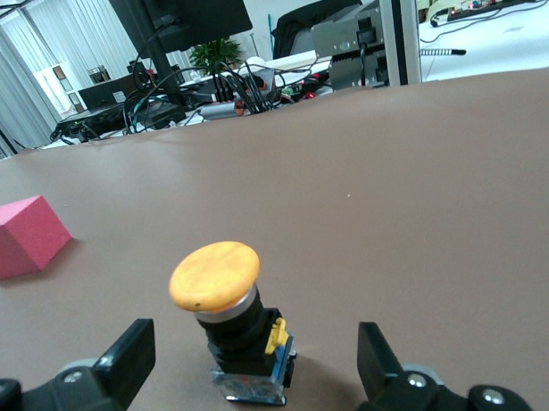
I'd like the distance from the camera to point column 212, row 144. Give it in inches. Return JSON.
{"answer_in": 22.0}
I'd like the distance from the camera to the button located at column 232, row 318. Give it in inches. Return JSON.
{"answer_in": 5.2}
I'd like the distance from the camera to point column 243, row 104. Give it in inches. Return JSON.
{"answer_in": 27.7}
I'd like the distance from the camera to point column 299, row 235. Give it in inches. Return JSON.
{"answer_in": 10.9}
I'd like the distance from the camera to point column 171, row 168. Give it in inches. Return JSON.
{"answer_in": 20.4}
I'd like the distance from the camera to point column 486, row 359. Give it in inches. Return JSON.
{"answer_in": 6.0}
